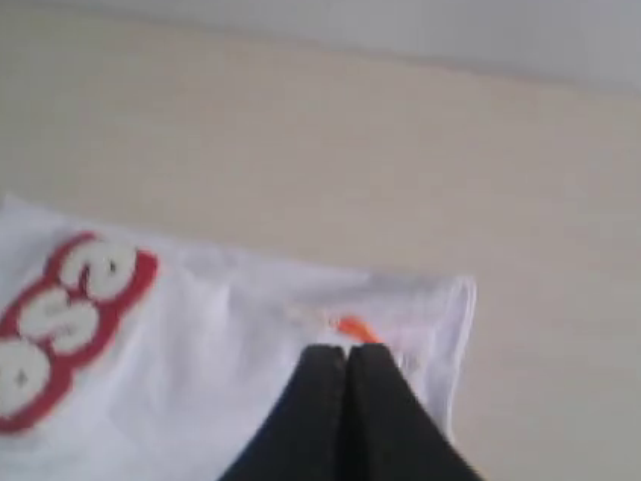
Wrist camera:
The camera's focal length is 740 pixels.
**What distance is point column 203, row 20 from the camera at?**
24.5 inches.

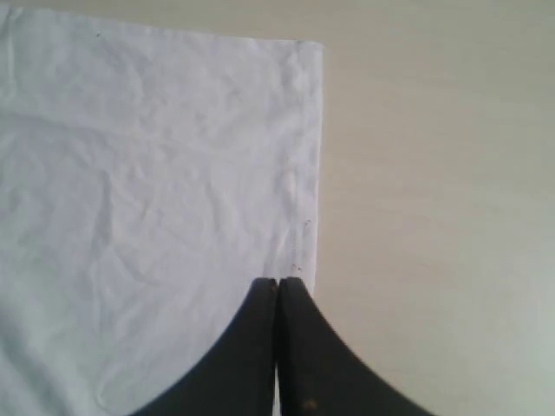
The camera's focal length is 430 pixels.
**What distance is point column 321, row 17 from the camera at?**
17.1 inches.

